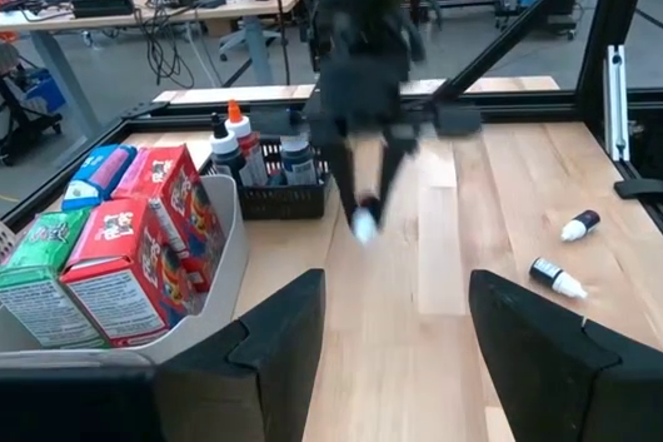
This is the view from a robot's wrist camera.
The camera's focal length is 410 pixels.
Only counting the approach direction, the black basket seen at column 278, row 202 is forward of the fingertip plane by 12.8in.
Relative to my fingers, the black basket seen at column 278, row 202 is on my left.
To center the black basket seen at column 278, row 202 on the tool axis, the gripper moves 4.1in left and 3.0in down.
